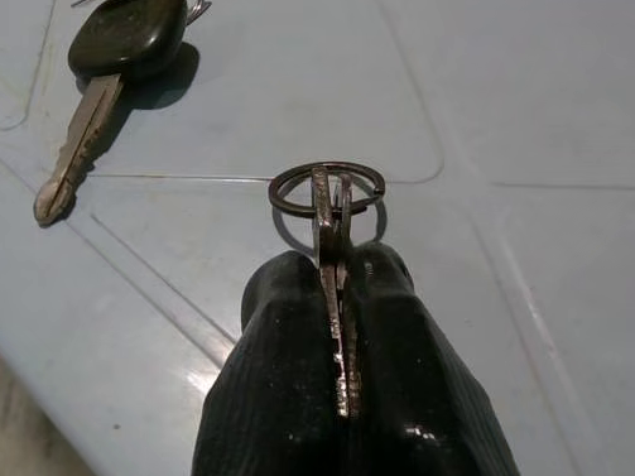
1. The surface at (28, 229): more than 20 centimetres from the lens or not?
No
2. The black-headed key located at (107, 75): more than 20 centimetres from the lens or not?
No
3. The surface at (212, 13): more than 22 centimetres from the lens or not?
No
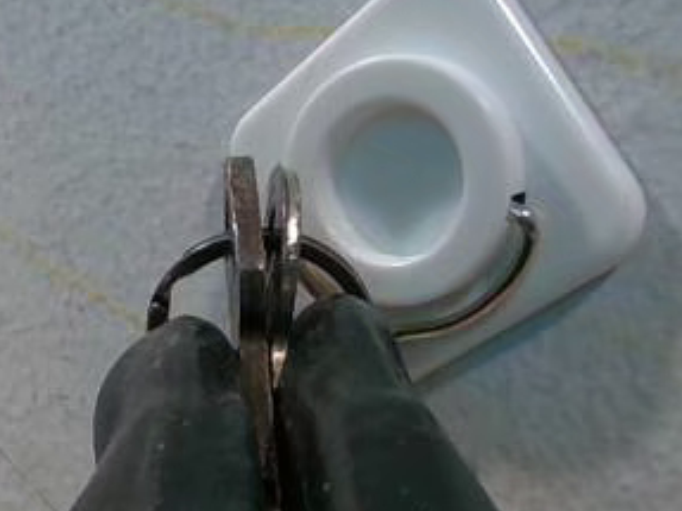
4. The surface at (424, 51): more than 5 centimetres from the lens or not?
Yes
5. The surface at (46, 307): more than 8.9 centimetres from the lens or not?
Yes
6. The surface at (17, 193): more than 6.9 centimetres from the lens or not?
Yes
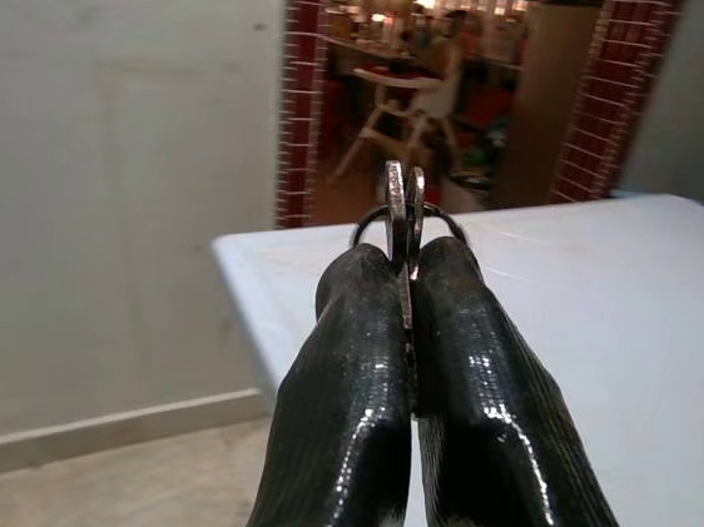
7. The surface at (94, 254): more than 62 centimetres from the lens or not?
Yes
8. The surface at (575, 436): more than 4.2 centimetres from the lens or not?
Yes
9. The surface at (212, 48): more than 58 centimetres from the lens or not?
Yes
